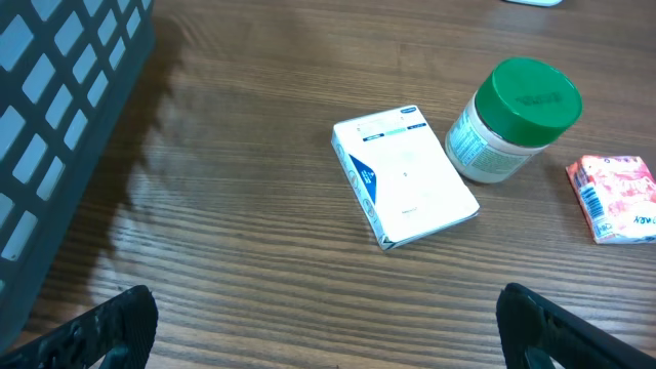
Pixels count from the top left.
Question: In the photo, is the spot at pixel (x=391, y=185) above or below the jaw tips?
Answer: above

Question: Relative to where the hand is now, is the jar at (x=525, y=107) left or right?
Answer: right

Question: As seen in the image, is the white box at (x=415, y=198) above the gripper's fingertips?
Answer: yes

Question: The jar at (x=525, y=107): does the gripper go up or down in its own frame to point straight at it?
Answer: up

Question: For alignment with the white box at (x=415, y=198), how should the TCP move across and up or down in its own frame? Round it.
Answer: right: 7 centimetres and down: 5 centimetres

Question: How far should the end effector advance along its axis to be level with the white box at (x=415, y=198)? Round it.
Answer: roughly 15 centimetres

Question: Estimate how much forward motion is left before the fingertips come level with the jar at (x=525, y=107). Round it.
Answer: roughly 16 centimetres

